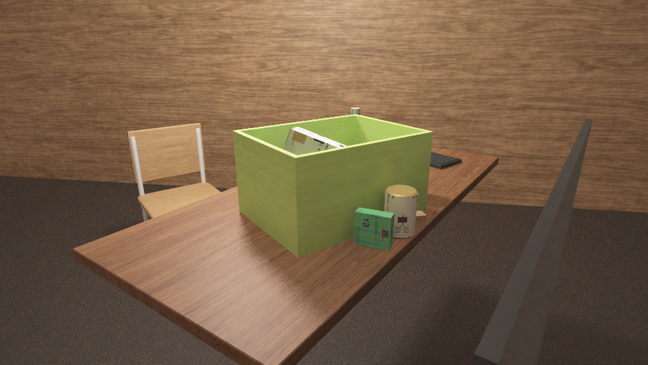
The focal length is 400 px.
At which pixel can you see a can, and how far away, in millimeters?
(402, 209), 891 millimeters

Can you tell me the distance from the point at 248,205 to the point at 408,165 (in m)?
0.414

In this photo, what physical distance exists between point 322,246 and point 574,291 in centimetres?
202.6

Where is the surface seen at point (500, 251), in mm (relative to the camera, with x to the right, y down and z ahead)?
(1182, 464, 2665)

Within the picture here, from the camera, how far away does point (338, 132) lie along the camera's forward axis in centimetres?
118.1

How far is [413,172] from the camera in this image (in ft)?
3.232

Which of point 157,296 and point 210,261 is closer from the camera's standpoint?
point 157,296

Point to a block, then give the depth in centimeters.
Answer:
(420,219), 97.6 centimeters

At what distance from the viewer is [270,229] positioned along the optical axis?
3.057 ft

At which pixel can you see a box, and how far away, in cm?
(374, 229), 86.4 cm

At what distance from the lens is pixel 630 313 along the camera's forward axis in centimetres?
205.9

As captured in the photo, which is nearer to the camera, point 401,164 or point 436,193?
point 401,164

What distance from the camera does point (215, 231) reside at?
959 mm

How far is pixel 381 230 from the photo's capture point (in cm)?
85.8

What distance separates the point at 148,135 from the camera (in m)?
2.316

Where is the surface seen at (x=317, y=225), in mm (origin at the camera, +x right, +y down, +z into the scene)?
(-15, 92, 849)

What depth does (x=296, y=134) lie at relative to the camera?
0.936m

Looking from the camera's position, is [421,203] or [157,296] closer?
[157,296]

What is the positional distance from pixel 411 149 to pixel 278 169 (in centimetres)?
33.2

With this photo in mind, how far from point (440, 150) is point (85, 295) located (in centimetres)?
204.8
